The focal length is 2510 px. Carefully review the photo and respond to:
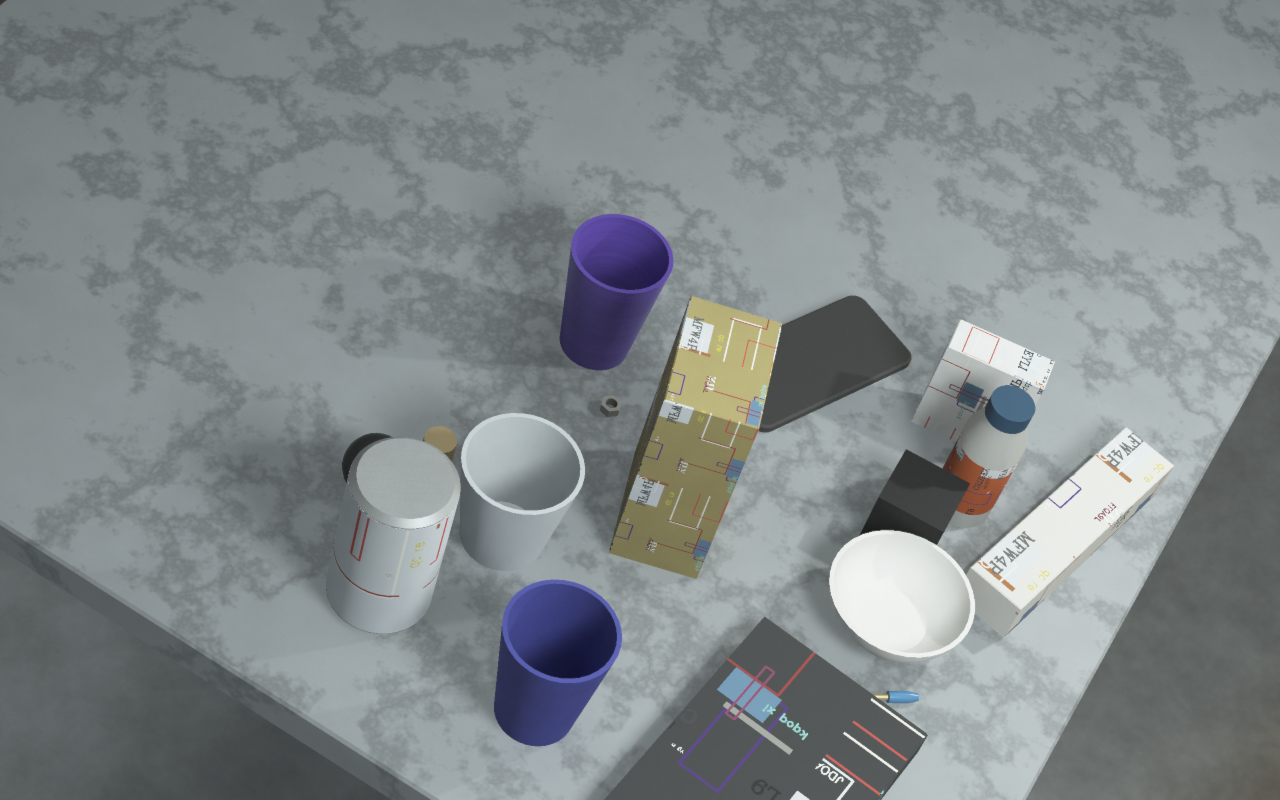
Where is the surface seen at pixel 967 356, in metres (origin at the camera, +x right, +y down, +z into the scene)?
(0.219, -0.029, 1.674)

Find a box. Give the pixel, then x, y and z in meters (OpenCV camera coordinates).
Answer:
(976, 378), at (0.226, -0.014, 1.685)

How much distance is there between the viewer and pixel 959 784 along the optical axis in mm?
1564

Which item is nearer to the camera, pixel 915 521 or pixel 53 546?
pixel 53 546

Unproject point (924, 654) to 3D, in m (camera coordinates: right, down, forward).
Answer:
(0.179, 0.160, 1.578)

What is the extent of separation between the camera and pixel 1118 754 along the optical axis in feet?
8.349

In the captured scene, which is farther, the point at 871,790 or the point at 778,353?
the point at 778,353

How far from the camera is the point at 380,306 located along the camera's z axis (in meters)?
1.700

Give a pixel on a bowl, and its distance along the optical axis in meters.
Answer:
(900,596), 1.639 meters

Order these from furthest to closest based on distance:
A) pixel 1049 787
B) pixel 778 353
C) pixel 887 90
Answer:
pixel 1049 787 > pixel 887 90 > pixel 778 353

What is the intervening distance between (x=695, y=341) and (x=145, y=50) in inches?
20.58

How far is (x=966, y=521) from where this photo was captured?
1.685 metres

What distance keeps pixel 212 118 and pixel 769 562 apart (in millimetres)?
511

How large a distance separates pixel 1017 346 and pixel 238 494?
0.527 m

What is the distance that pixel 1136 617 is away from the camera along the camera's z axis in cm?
265.9

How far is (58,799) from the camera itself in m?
2.263

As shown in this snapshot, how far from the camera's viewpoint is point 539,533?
1.551 m

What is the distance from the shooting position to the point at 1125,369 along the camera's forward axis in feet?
5.951

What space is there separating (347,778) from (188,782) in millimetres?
147
